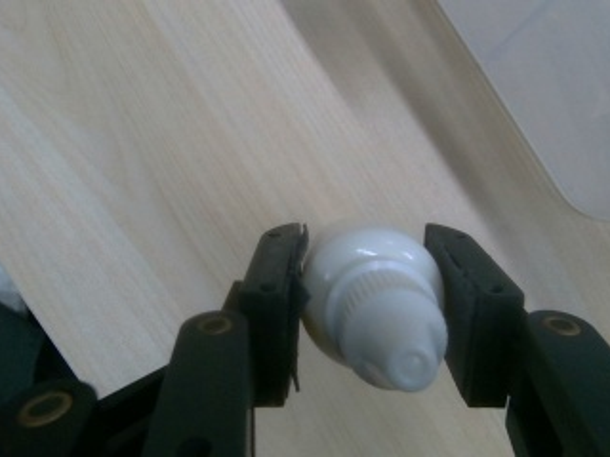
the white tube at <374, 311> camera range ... 7.1 centimeters
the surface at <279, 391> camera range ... 7.7 centimeters
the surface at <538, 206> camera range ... 17.8 centimeters
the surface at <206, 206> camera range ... 17.8 centimeters
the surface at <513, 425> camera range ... 7.0 centimeters
